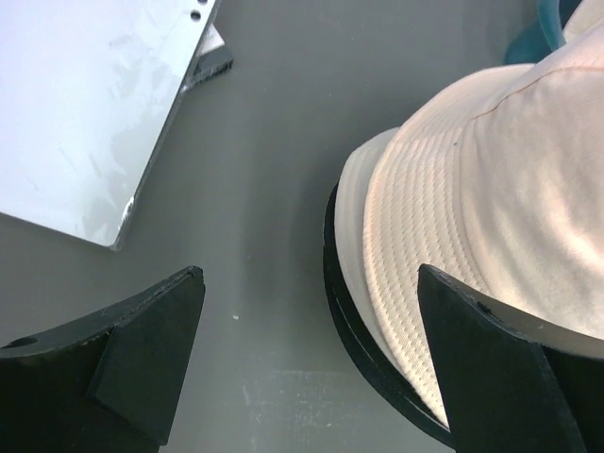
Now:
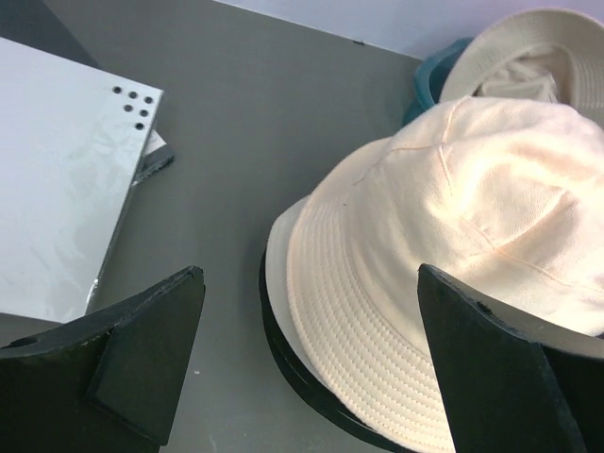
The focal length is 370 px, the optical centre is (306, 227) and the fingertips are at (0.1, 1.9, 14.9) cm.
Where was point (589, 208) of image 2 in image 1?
out of view
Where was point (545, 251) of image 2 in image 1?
out of view
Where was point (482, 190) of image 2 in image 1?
out of view
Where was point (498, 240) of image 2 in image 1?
out of view
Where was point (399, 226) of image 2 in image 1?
[559, 183]
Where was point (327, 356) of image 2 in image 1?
[404, 326]
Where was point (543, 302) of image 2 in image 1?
out of view
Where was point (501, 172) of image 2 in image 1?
out of view
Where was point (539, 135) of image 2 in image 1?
out of view
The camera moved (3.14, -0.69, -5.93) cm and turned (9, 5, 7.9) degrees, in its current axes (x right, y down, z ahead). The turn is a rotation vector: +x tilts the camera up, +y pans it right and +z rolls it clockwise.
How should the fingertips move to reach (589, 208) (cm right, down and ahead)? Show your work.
In image 1: out of view, so can't triangulate
Estimated depth ≈ 18.2 cm
Right of the camera ≈ 14.1 cm
Down from the camera ≈ -0.9 cm
Offset = (right, down, depth) − fingertips = (14.1, -0.9, 18.2) − (0.1, 1.9, 14.9) = (14.0, -2.8, 3.3) cm
Would closing now pinch that exact spot? no
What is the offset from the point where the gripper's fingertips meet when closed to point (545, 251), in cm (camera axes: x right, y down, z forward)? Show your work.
In image 1: out of view, so can't triangulate
Estimated depth ≈ 18.2 cm
Right of the camera = (x − centre x) × depth ÷ focal length = (545 − 306) × 18.2 ÷ 370 = 11.8 cm
Down from the camera = (y − centre y) × depth ÷ focal length = (251 − 227) × 18.2 ÷ 370 = 1.2 cm
Offset = (right, down, depth) − fingertips = (11.8, 1.2, 18.2) − (0.1, 1.9, 14.9) = (11.7, -0.7, 3.3) cm
Would closing now pinch that exact spot? no
